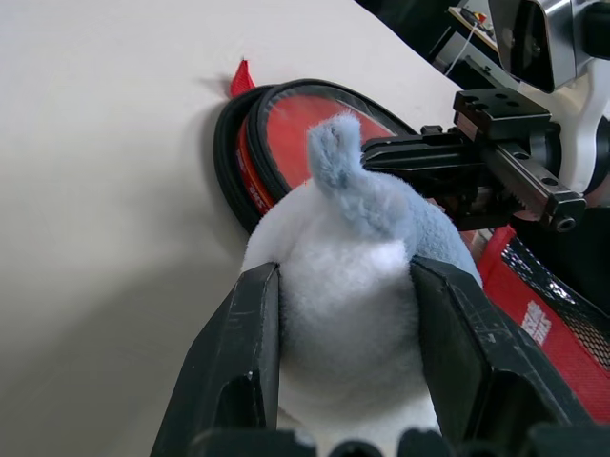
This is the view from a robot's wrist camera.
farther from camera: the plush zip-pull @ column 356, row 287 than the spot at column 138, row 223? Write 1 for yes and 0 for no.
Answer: 0
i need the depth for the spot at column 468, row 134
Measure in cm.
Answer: I'd say 16.5 centimetres.
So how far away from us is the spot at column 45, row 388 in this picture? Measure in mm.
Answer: Its depth is about 93 millimetres.
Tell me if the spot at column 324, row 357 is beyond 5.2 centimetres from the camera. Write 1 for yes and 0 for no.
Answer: 1
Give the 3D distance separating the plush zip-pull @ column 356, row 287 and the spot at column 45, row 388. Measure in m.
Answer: 0.083 metres or so.
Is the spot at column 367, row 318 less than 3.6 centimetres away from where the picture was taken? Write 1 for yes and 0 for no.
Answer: 0
